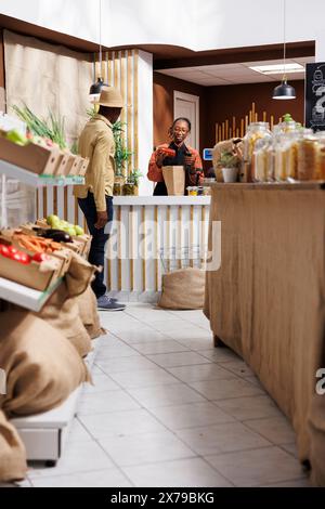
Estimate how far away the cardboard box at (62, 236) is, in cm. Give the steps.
Opposite edges: (36, 220), (90, 246)
Actual size: about 36.8 cm
Size in the image = sqrt((90 - 36)^2 + (246 - 220)^2) = 60 px
Focal length: about 730 px
Distance from the camera = focal length * actual size / size in the image = 730 * 36.8 / 60 = 447.7 cm
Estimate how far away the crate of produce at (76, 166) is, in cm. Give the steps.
Opposite edges: (79, 155), (72, 176)
Actual size: about 12.1 cm
Size in the image = sqrt((79 - 72)^2 + (176 - 155)^2) = 22 px
Distance from the camera = focal length * actual size / size in the image = 730 * 12.1 / 22 = 401.5 cm
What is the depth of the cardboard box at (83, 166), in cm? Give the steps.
Opposite edges: (85, 158), (80, 176)
Actual size: about 11.4 cm
Size in the image = sqrt((85 - 80)^2 + (176 - 158)^2) = 19 px
Distance from the camera = focal length * actual size / size in the image = 730 * 11.4 / 19 = 438.0 cm
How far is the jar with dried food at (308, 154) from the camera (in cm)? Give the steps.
Opposite edges: (307, 134), (306, 181)
Actual size: about 19.6 cm
Size in the image = sqrt((307 - 306)^2 + (181 - 134)^2) = 47 px
Distance from the camera = focal length * actual size / size in the image = 730 * 19.6 / 47 = 304.4 cm
